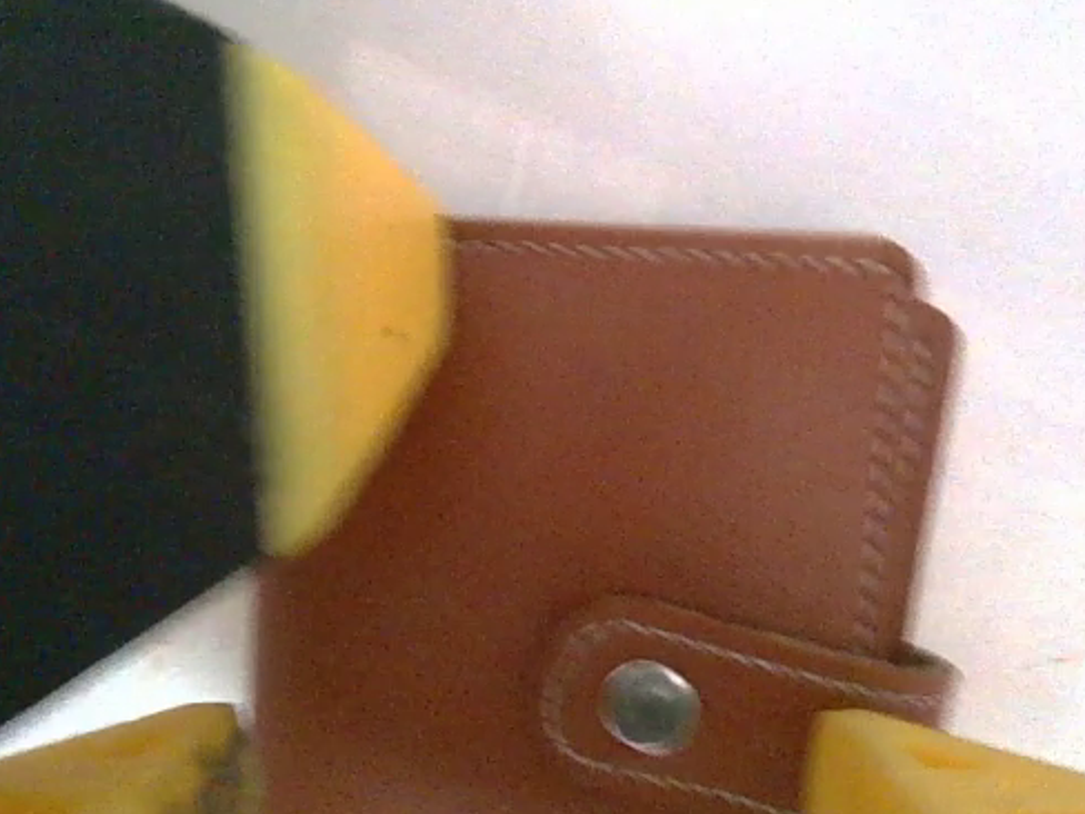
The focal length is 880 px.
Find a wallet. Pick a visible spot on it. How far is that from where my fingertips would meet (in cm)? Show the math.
Where the fingertips would meet: pixel (530, 748), depth ≈ 9.4 cm
Wallet: pixel (623, 557), depth ≈ 9.7 cm
Ahead = object depth − fingertip depth = 9.7 − 9.4 = 0.3 cm
Right of the fingertips ≈ 1.0 cm
Down from the fingertips ≈ -2.0 cm
Total distance = √(ahead² + right² + down²) = √(0.3² + 1.0² + (-2.0)²) = 2.3 cm
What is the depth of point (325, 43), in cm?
10.7
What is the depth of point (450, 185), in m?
0.108
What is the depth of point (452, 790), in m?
0.100
